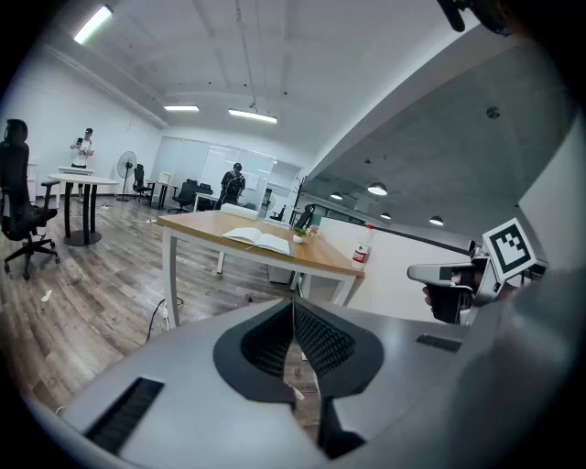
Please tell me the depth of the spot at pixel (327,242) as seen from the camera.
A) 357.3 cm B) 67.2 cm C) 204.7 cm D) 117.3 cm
D
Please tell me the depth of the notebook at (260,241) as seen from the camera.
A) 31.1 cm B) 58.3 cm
B
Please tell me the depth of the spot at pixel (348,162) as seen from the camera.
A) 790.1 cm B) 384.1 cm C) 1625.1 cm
B
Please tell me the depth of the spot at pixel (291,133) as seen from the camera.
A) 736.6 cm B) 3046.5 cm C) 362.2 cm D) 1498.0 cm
C
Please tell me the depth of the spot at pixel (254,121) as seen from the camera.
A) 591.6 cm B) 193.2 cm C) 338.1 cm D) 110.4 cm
C
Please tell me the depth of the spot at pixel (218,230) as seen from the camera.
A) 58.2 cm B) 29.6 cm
A
